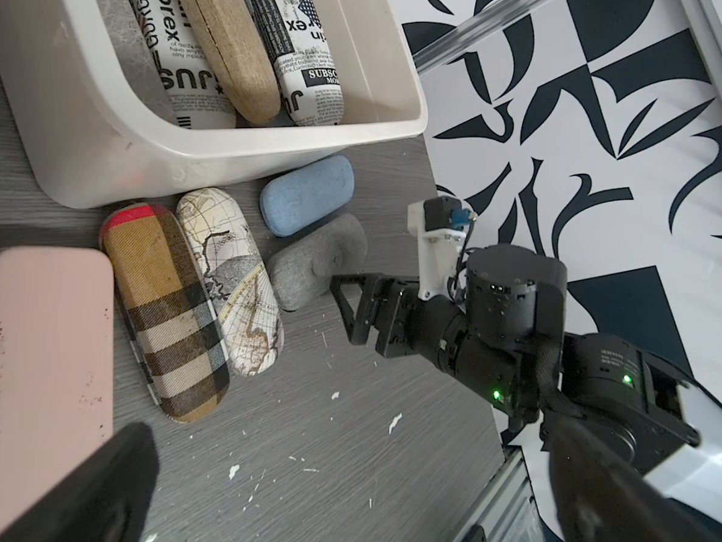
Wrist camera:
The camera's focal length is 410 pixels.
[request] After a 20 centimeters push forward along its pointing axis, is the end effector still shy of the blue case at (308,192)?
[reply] Yes
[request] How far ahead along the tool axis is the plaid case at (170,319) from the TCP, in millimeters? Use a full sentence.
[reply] Along the tool axis, the plaid case at (170,319) sits beyond the tool tip by 170 millimeters.
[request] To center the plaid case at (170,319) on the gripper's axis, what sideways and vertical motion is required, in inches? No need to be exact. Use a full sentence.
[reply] To line the gripper up with the plaid case at (170,319) in its own frame, it should move 5 inches left and 4 inches down.
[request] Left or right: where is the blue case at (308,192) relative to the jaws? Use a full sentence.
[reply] To grasp the blue case at (308,192), the jaws have to slide left.
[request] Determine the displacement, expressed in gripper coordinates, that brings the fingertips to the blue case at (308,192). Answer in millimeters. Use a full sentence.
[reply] In the gripper frame, the offset from the fingertips to the blue case at (308,192) is 36 millimeters left, 92 millimeters down and 347 millimeters forward.
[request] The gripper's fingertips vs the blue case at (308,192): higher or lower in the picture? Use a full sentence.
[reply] The gripper's fingertips are lower in the picture.
